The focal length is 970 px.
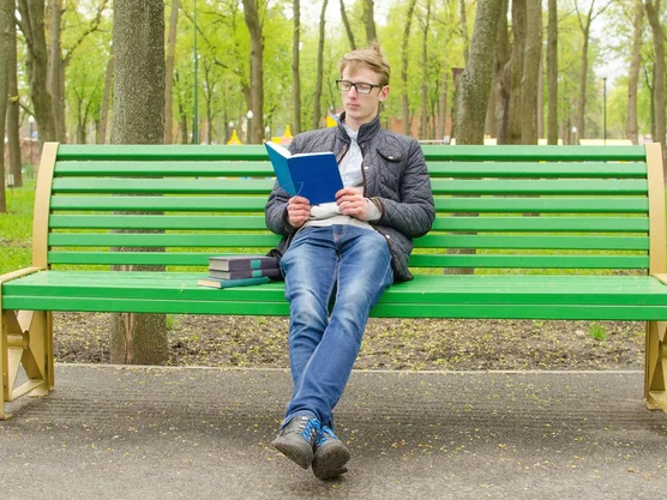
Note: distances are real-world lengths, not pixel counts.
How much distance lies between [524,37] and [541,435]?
928 centimetres

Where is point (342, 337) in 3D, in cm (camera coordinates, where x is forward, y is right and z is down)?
(352, 3, 32)

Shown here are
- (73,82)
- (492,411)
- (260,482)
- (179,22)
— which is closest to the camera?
(260,482)

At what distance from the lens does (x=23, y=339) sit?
4309 mm

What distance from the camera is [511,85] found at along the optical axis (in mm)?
11573

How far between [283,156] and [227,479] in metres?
1.26

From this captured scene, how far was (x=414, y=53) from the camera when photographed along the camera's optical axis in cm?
3398

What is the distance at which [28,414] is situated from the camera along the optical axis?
4.23m

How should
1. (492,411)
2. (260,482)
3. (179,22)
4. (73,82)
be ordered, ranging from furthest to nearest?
(73,82)
(179,22)
(492,411)
(260,482)

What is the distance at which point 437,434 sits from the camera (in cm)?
394

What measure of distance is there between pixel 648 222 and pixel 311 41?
157ft

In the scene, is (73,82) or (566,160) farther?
(73,82)

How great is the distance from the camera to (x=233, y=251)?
33.8 feet

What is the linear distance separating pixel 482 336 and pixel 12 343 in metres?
2.97

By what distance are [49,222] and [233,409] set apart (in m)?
1.30

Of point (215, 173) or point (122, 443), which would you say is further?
point (215, 173)

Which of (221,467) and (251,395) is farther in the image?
(251,395)

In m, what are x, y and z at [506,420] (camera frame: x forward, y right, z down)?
(4.16, 0.74, 0.73)

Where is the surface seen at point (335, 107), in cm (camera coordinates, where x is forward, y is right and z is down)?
(5428, 10, -798)

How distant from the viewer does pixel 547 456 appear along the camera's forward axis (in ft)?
12.0

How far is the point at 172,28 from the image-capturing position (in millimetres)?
20193

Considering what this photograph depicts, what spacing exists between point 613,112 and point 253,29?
173 feet

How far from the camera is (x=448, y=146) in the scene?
15.4 ft
